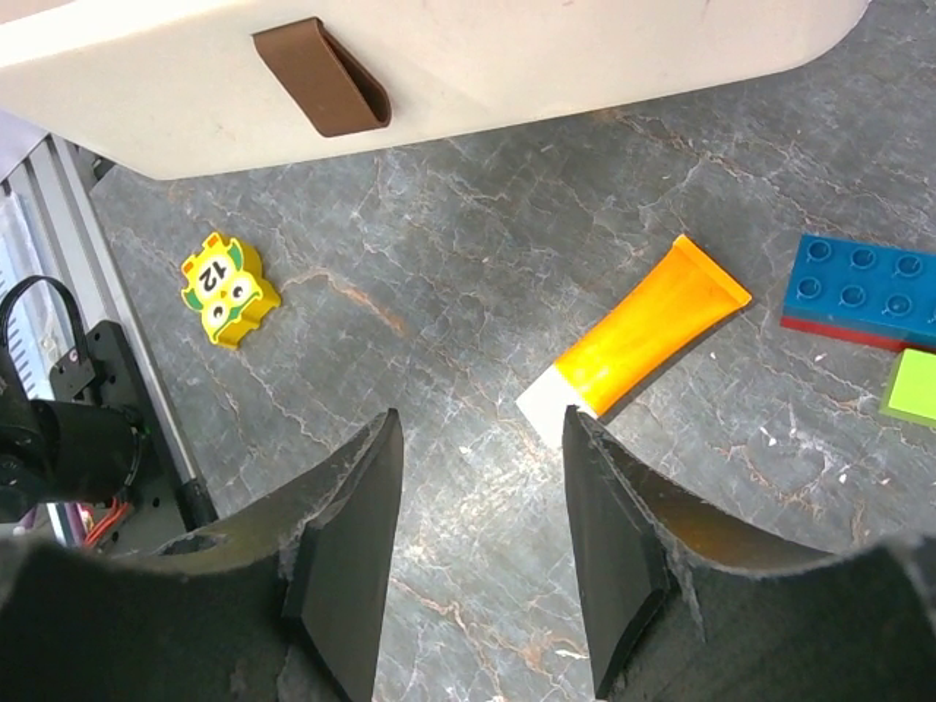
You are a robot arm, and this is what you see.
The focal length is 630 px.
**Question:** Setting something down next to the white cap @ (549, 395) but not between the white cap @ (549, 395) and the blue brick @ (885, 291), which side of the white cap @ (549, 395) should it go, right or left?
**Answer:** left

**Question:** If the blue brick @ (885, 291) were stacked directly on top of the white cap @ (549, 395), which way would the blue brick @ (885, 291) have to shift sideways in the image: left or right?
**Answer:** left

